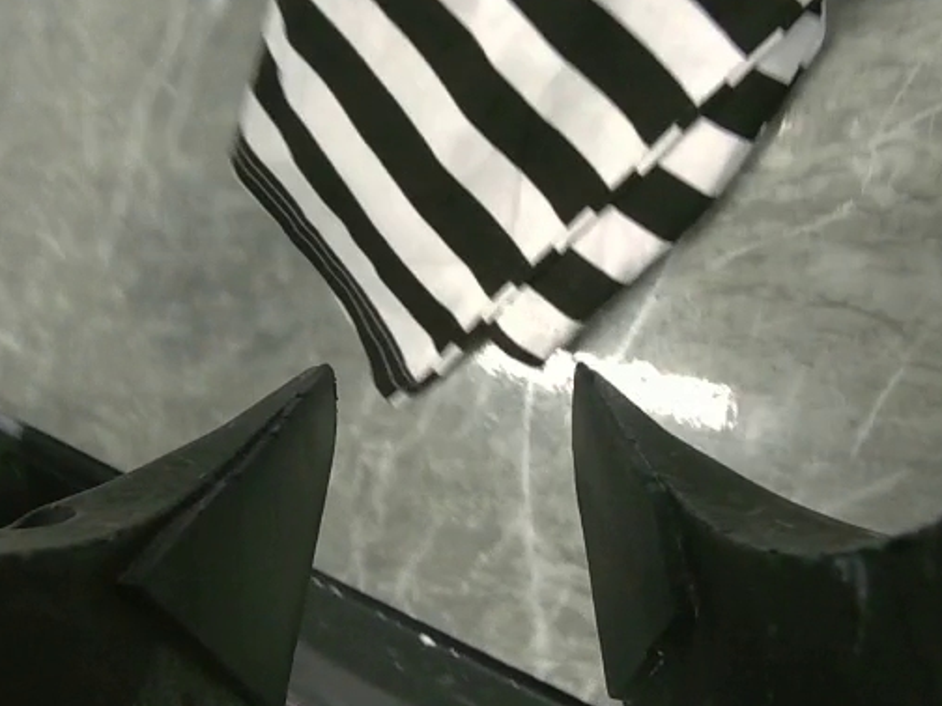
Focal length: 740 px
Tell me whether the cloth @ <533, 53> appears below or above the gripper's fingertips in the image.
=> The cloth @ <533, 53> appears above the gripper's fingertips in the image.
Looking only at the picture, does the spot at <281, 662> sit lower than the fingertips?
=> Yes.
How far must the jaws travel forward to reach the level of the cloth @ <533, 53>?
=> The cloth @ <533, 53>: 13.1 centimeters.
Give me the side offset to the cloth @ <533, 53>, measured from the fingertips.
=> 2.3 centimeters right or so.
